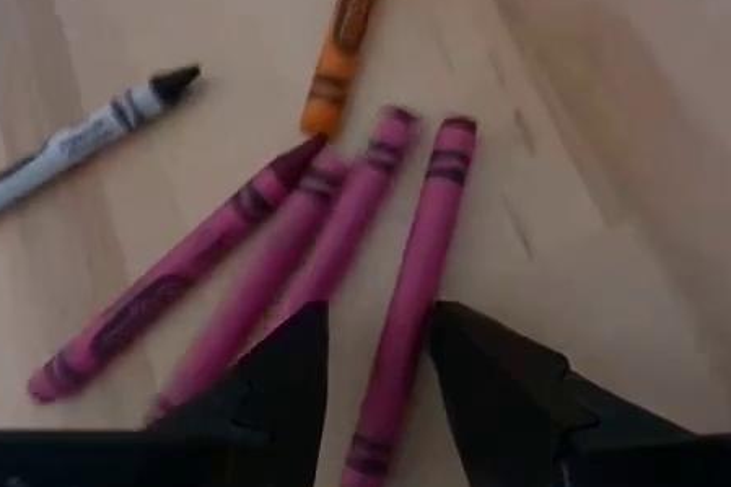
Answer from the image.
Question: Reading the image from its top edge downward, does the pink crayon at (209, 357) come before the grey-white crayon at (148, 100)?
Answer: No.

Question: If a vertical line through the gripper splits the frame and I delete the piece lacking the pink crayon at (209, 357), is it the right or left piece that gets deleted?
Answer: Right.

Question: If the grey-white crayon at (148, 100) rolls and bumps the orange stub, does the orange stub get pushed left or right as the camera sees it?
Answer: Right.

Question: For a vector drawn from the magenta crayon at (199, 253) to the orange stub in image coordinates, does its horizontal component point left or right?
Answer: Right.

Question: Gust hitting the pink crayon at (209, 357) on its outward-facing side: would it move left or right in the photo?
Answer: Right.

